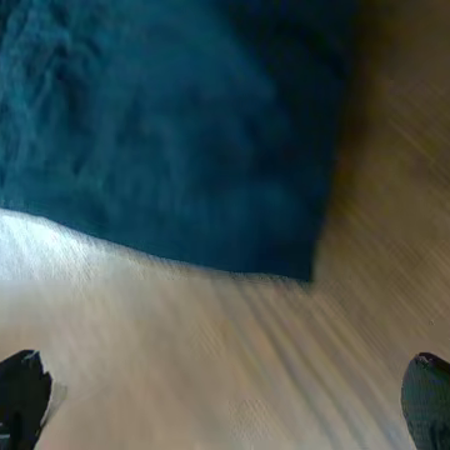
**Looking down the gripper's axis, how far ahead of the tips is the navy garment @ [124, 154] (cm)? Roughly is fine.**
9

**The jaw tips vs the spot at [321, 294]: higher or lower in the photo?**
lower

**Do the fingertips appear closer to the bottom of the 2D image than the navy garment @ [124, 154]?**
yes

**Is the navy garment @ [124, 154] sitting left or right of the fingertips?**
left

